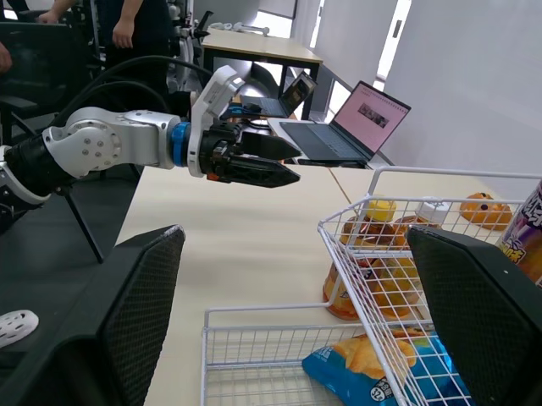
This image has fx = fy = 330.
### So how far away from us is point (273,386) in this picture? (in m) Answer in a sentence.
Looking through the camera, point (273,386) is about 0.316 meters away.

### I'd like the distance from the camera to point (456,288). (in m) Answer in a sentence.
Point (456,288) appears at a camera distance of 0.078 meters.

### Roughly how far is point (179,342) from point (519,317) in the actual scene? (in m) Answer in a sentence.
The distance separating point (179,342) and point (519,317) is roughly 0.340 meters.

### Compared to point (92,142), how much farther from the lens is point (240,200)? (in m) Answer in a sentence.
From the camera, point (240,200) is more distant than point (92,142) by 0.247 meters.

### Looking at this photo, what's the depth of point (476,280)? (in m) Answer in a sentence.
The camera's distance to point (476,280) comes out to 0.071 meters.

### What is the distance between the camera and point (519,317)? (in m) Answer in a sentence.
Measured from the camera, point (519,317) is 0.060 meters away.

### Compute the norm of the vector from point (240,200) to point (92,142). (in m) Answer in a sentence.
Taking depth into account, point (240,200) and point (92,142) are 0.282 meters apart.

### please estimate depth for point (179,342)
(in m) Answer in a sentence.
From the viewpoint of this photo, point (179,342) is 0.345 meters away.

